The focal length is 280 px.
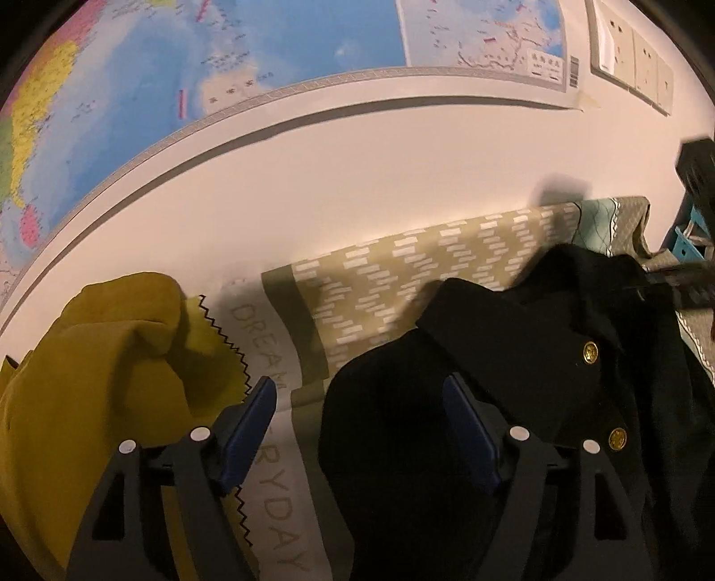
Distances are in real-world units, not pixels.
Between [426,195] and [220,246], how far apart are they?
132 millimetres

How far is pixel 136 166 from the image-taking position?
0.319 feet

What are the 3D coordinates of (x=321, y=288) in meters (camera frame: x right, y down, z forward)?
(-0.021, -0.011, 0.180)

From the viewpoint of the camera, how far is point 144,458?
58 mm

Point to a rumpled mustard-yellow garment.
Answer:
(103, 358)

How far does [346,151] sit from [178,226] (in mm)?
104

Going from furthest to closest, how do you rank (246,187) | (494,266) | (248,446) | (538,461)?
(494,266) > (246,187) > (248,446) > (538,461)

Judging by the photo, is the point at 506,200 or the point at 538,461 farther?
the point at 506,200

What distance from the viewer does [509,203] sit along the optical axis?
0.17m

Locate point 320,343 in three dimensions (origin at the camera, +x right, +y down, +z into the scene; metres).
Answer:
(-0.024, 0.029, 0.196)

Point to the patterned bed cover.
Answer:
[402, 277]

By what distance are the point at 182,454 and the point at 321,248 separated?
0.14 meters

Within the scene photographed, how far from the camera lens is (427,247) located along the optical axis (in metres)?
0.18

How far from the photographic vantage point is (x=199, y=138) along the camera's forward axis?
10.2cm

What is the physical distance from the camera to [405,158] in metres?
0.14

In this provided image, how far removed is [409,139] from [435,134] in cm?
1.6

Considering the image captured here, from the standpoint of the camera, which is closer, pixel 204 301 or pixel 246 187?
pixel 246 187

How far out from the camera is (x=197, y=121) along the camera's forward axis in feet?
0.31

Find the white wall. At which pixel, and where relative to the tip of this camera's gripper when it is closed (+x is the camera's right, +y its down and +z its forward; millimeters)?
(358, 179), offset (3, -105, 13)

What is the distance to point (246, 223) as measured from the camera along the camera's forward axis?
14.6 cm
